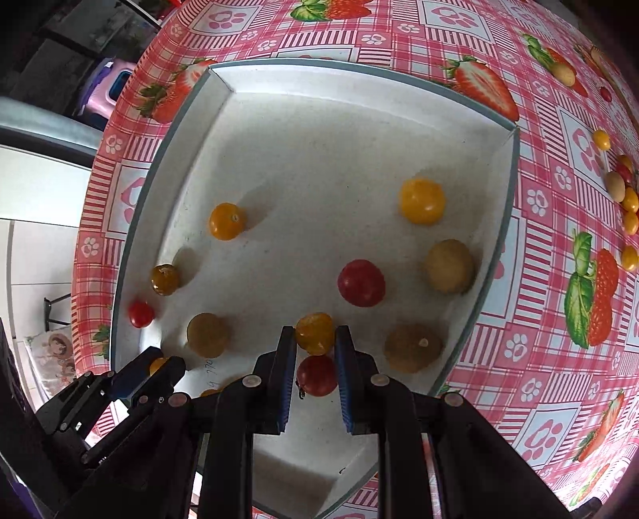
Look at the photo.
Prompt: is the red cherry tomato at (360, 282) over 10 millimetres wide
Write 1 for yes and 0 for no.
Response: 1

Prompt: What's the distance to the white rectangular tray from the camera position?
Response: 138 millimetres.

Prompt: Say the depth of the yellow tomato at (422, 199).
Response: 103 millimetres.

